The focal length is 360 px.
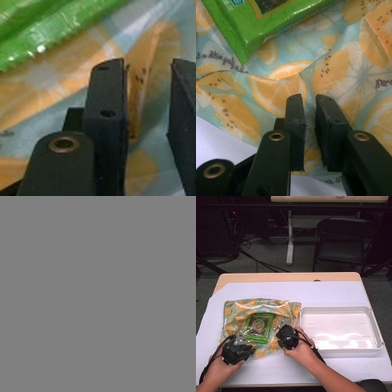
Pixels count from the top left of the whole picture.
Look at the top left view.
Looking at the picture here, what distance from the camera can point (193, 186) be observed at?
0.080 m

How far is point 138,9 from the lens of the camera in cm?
12.0

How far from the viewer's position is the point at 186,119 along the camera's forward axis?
8.2 centimetres

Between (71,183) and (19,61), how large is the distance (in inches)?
2.23

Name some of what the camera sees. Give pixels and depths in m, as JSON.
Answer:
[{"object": "cloth", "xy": [21, 108], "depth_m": 0.120}]

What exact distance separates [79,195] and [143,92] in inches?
1.74

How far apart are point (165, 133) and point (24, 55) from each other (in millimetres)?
48

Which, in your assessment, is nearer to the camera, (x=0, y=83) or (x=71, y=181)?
(x=71, y=181)

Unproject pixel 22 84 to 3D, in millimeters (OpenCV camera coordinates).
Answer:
(-24, -4, 119)

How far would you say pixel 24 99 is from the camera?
0.120 metres

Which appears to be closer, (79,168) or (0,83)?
(79,168)

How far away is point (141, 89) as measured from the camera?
3.89 inches

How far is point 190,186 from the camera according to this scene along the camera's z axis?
0.267 ft

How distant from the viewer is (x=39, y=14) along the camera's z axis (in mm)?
112

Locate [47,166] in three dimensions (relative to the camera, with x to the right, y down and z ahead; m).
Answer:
(-0.009, 0.013, 0.068)

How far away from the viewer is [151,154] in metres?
0.096

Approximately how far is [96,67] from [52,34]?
0.023m
